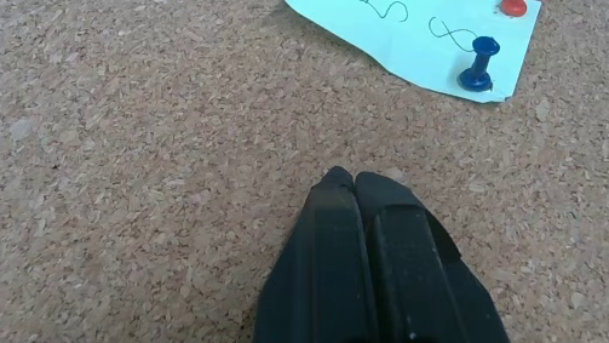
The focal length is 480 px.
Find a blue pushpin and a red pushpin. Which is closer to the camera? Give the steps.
Blue pushpin: at (475, 79), depth ~ 12.7 cm
Red pushpin: at (512, 5), depth ~ 14.7 cm
Compare the depths: 12.7 < 14.7
Closer to the camera: blue pushpin
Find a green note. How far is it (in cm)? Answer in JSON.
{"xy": [413, 15], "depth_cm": 14.5}
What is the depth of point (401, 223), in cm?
7.5
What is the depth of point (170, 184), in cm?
10.6
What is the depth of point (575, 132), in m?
0.12
